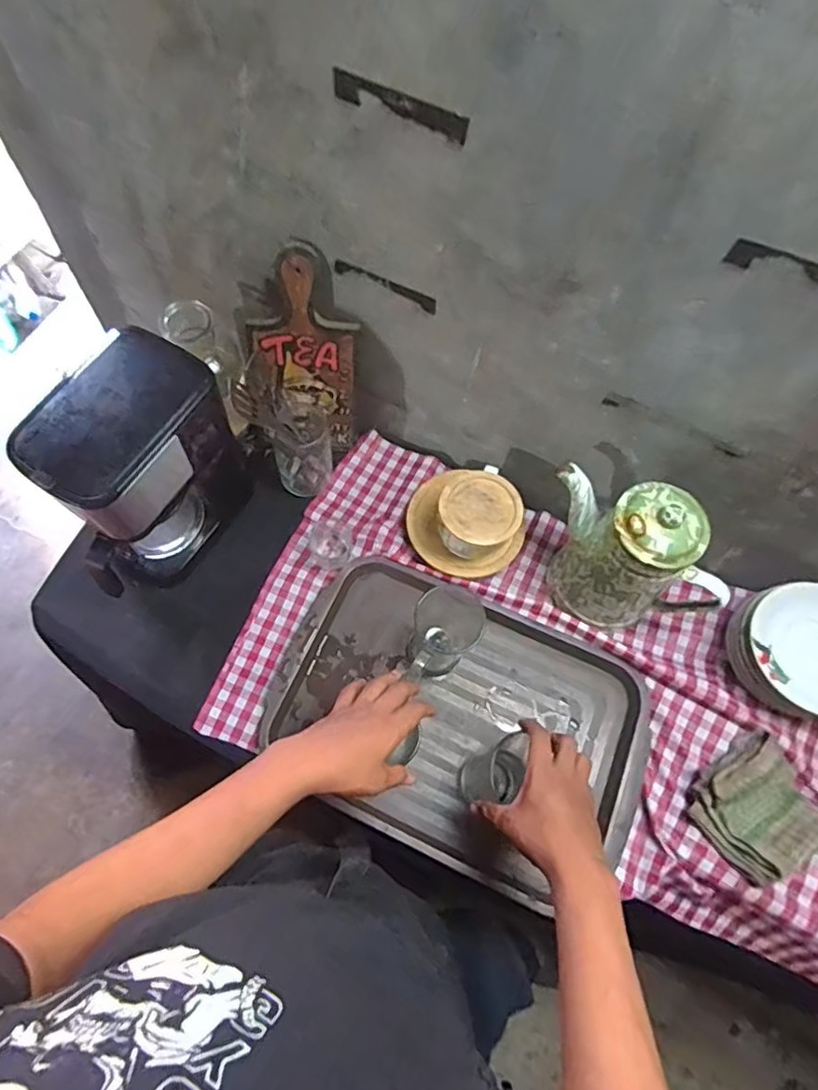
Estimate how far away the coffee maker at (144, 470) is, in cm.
69.3
